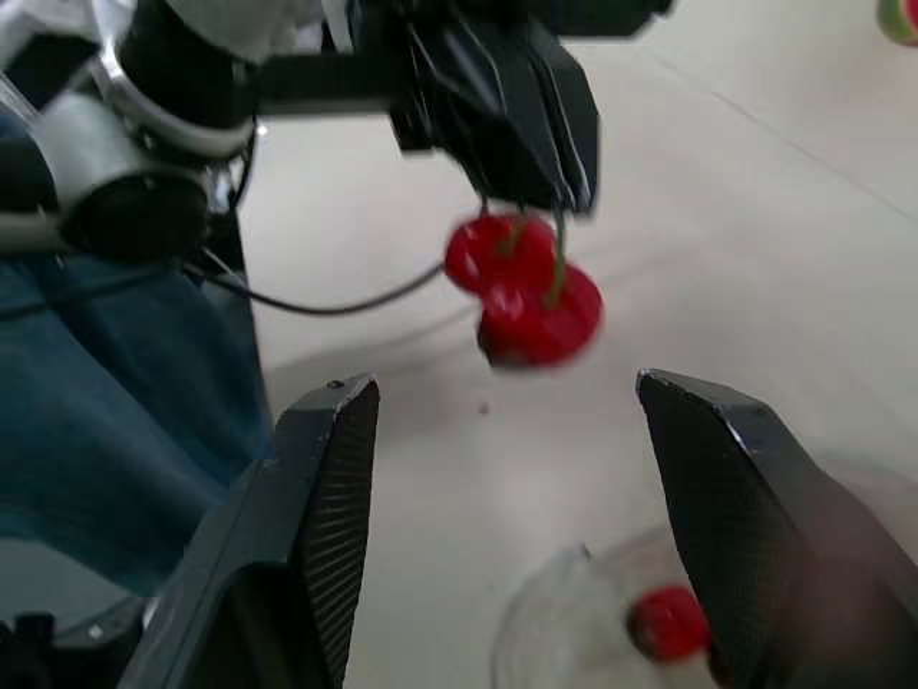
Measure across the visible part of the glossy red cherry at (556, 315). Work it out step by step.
Physical size ≈ 2.9 cm
Edges: (478, 333), (602, 305)
Apparent size = sqrt((602 - 478)^2 + (333 - 305)^2) = 127 px
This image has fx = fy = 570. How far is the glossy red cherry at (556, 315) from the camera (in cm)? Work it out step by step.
Distance from the camera = focal length * physical size / apparent size = 570 * 2.9 / 127 = 13.0 cm
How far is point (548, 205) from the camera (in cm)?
9.3
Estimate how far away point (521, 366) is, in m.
0.13
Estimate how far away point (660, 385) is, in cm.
10.2
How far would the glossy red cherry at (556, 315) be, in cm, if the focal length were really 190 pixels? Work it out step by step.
Distance from the camera = focal length * physical size / apparent size = 190 * 2.9 / 127 = 4.3 cm
